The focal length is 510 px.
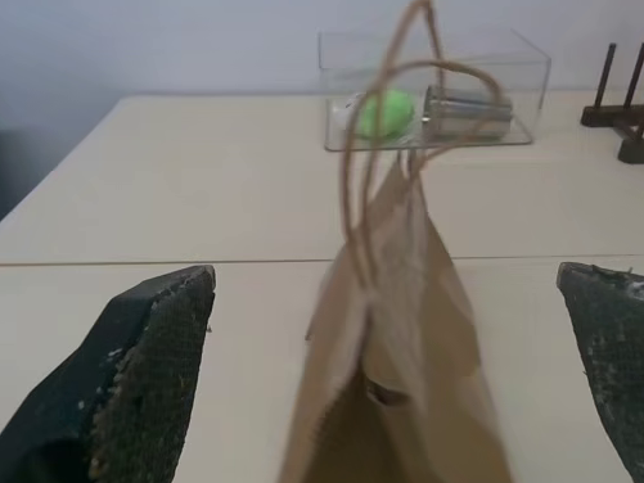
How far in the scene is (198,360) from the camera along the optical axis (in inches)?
3.74

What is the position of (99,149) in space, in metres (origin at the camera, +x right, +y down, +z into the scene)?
(-0.257, -0.107, 0.597)

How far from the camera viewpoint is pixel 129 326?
72mm

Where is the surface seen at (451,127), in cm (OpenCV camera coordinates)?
(14.3, -12.5, 54.8)

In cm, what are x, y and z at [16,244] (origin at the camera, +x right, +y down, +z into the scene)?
(-25.8, 0.3, 43.8)

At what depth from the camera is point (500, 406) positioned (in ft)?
0.882

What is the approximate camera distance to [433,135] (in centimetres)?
55.4

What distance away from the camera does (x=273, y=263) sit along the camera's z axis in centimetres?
39.0

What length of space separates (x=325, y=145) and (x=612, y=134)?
1.082 ft

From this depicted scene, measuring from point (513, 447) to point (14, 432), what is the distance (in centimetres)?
24.0

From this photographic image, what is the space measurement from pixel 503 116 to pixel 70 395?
0.554m

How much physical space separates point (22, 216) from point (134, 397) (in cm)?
48.1

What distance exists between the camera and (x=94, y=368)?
65mm

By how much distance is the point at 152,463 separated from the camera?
7.2 cm

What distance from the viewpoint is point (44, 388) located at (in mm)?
64

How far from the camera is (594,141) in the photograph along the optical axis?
0.550 metres

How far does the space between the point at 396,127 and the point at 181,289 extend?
0.488 m
